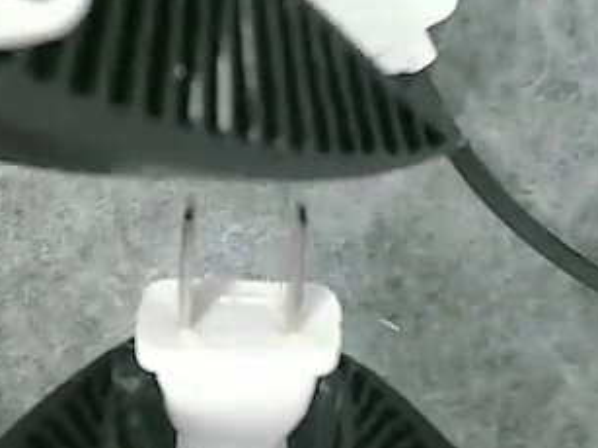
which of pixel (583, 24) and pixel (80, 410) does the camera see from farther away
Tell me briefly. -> Of the two, pixel (583, 24) and pixel (80, 410), the farther is pixel (583, 24).
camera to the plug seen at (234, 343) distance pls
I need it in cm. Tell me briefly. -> The distance from the camera to the plug seen at (234, 343) is 11.9 centimeters.
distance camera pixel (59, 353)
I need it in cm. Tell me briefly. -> Seen from the camera, pixel (59, 353) lies at a depth of 19.5 centimeters.
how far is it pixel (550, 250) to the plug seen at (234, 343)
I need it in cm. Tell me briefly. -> Pixel (550, 250) and the plug seen at (234, 343) are 11.0 centimeters apart.
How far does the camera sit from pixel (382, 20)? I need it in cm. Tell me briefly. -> Seen from the camera, pixel (382, 20) lies at a depth of 16.6 centimeters.
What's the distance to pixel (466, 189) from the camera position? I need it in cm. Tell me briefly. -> The depth of pixel (466, 189) is 19.8 centimeters.
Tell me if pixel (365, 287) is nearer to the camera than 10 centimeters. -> No.
